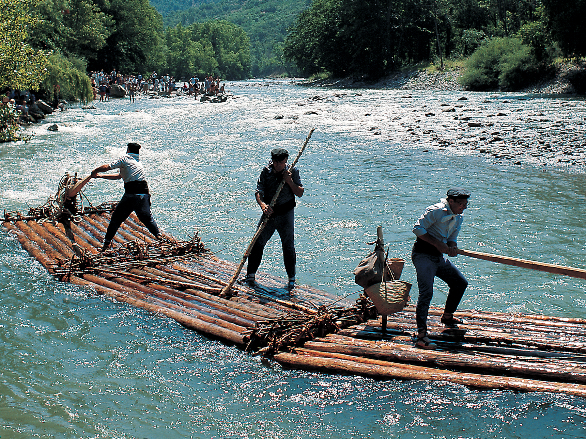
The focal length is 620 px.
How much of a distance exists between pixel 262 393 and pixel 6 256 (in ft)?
21.8

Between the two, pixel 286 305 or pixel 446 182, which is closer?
pixel 286 305

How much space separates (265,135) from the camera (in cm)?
2737

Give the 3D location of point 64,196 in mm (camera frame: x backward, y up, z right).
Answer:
(-11771, 428, -4301)

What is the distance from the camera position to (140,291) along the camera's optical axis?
28.0 ft

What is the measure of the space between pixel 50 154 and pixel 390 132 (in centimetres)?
1366

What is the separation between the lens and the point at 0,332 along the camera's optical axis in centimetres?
761

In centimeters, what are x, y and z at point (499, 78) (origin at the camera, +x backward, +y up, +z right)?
(-4182, 956, 1399)

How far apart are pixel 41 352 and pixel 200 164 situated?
14.4 m

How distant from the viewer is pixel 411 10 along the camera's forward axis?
6196 centimetres

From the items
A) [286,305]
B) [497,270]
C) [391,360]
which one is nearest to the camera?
[391,360]

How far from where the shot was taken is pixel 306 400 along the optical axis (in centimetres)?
574

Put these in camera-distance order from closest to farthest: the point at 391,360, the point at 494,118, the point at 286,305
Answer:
the point at 391,360 < the point at 286,305 < the point at 494,118

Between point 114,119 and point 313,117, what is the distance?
35.9ft

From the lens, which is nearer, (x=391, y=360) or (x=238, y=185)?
(x=391, y=360)

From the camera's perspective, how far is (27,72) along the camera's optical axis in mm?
17062

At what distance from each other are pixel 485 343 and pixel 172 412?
10.4 ft

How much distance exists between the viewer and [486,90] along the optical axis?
140 ft

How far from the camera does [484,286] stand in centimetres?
954

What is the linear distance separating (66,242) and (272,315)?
507 cm

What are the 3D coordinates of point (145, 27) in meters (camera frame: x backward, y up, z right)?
(-65.91, 20.31, -15.57)

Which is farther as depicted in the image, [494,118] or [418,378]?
[494,118]

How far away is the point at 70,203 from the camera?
11919 millimetres
